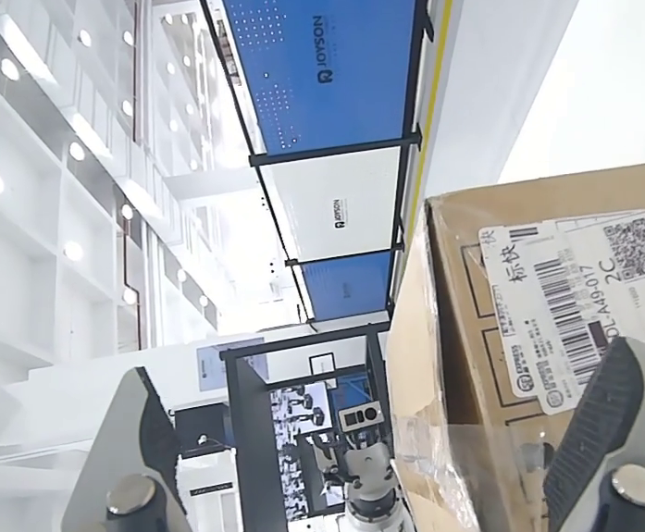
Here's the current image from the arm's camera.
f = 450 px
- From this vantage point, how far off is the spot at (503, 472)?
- It's about 16 centimeters away.
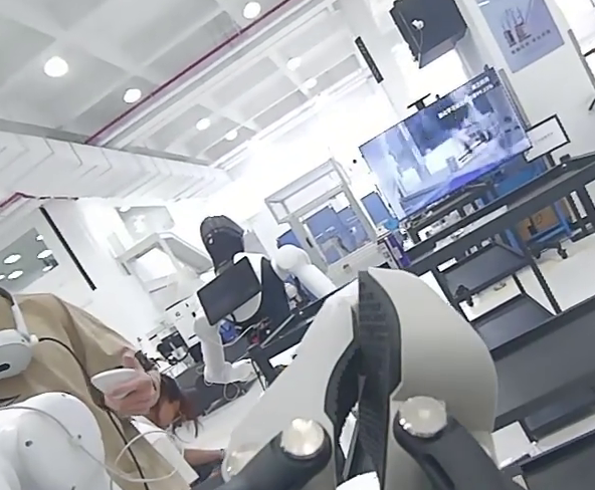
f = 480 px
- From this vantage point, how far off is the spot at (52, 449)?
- It's about 53 centimeters away.
